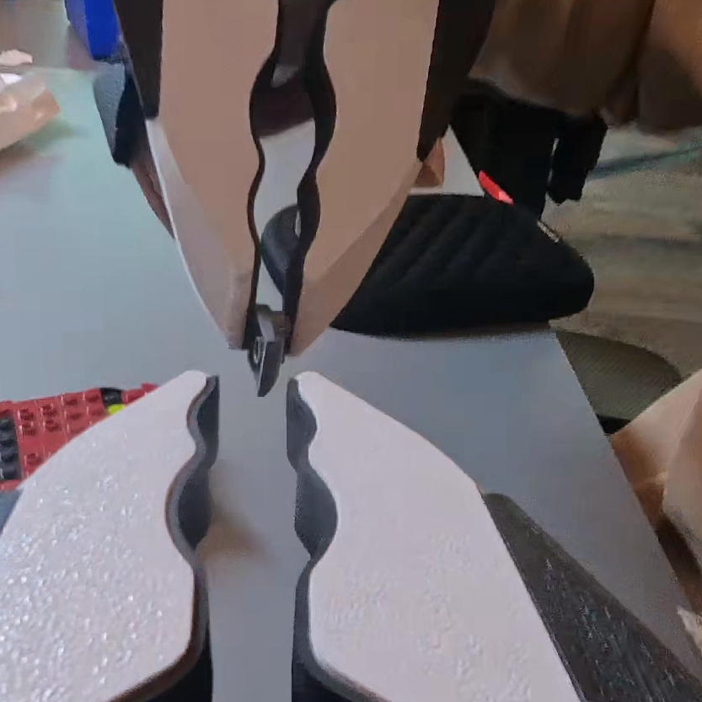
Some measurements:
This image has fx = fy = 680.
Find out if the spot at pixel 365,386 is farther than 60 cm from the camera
no

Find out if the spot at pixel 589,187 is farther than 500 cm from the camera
no

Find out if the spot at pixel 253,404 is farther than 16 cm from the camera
yes

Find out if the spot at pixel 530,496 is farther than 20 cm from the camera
yes

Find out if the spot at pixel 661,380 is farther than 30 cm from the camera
yes

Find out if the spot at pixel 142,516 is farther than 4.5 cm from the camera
yes

